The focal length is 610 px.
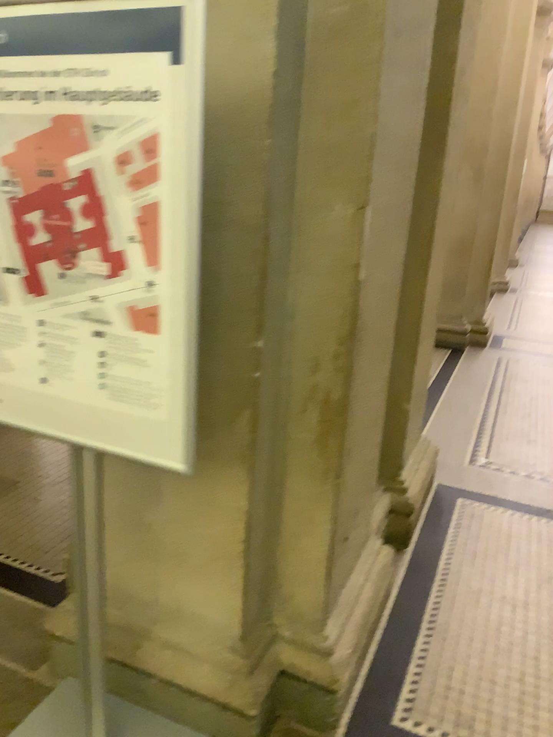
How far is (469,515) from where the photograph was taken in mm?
3008

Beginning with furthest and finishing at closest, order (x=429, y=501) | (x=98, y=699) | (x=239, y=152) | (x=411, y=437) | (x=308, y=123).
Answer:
(x=429, y=501) → (x=411, y=437) → (x=98, y=699) → (x=308, y=123) → (x=239, y=152)

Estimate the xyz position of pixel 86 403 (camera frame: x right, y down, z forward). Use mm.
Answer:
(-395, 89, 1279)

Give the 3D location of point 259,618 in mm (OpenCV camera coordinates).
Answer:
(-46, 741, 1752)

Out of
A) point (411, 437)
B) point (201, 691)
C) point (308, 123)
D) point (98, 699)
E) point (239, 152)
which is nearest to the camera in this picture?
point (239, 152)

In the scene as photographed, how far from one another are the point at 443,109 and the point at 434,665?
1946 mm

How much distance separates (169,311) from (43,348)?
35cm

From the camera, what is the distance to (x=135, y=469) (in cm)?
170

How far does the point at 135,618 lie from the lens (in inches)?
71.0

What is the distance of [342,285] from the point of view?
1.52 m

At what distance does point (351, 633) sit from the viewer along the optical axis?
6.21 feet

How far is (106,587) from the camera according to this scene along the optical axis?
5.97 feet

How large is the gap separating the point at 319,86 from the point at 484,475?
2648 mm

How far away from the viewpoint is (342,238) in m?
1.49

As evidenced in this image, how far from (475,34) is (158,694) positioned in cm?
273

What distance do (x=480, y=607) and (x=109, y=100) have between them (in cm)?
216

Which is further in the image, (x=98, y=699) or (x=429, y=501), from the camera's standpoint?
(x=429, y=501)

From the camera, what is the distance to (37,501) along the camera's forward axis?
2.86 metres

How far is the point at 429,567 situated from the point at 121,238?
2.02 metres

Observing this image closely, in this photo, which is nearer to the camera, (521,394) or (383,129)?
(383,129)

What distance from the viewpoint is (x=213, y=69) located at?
132cm

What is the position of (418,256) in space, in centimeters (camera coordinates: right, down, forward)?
(58, -42, 249)

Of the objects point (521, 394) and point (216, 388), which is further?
point (521, 394)
